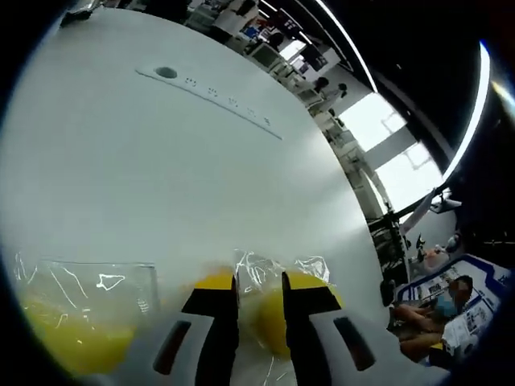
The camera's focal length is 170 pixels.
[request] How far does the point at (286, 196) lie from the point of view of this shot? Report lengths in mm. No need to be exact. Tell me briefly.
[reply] About 236 millimeters.
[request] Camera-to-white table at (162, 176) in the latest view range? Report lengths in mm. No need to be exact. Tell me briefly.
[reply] Estimated at 122 millimeters.
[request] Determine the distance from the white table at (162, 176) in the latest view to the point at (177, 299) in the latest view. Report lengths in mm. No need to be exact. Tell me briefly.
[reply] Somewhere around 95 millimeters.
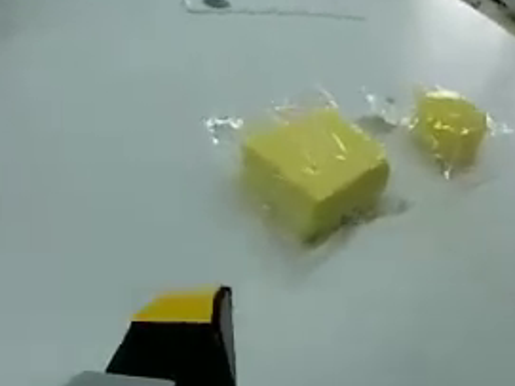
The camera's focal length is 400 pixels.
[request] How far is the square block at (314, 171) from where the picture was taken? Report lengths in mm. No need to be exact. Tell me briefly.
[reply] Roughly 262 millimeters from the viewpoint.
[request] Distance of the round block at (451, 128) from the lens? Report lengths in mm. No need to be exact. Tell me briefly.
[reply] Looks like 336 millimeters.
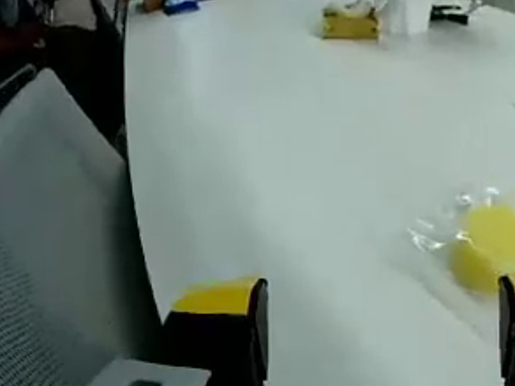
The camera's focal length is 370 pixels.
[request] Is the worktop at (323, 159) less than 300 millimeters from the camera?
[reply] no
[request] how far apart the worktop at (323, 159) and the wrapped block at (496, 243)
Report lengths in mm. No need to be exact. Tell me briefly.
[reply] About 238 millimeters, straight-line.
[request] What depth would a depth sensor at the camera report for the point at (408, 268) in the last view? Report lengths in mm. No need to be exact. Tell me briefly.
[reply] The depth is 306 millimeters.
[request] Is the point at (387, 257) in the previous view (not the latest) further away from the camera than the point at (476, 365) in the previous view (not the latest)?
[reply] yes
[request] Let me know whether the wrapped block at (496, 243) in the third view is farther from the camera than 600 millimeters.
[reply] no
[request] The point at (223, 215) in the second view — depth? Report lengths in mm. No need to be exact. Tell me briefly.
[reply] Estimated at 278 millimeters.
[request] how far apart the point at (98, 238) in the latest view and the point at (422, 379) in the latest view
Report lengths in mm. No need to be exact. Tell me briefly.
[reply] Just about 331 millimeters.
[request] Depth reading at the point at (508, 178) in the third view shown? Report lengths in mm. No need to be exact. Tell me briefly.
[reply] 361 millimeters.
